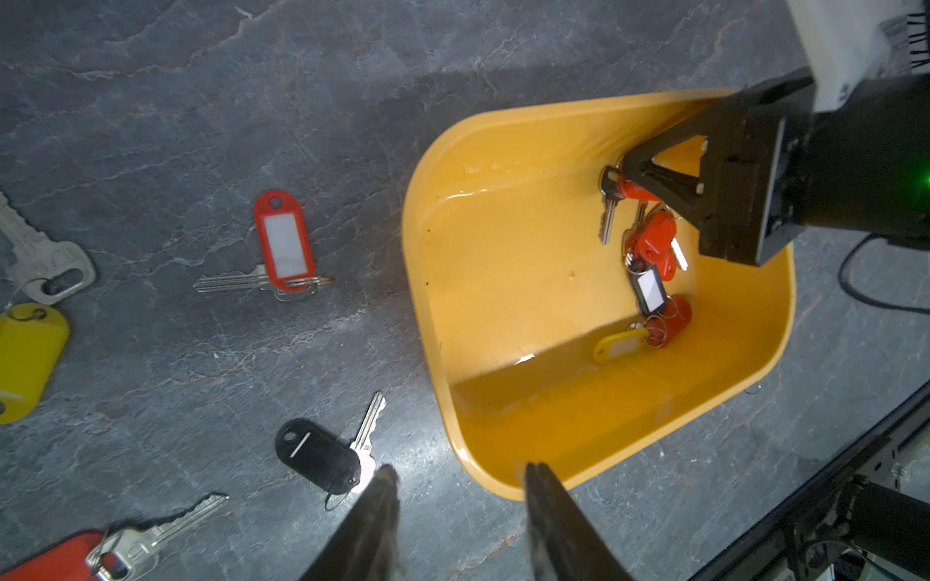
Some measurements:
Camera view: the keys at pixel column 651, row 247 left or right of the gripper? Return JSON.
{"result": "right"}

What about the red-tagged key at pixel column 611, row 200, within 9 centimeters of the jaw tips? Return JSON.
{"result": false}

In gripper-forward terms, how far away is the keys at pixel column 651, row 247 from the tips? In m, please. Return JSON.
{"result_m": 0.163}

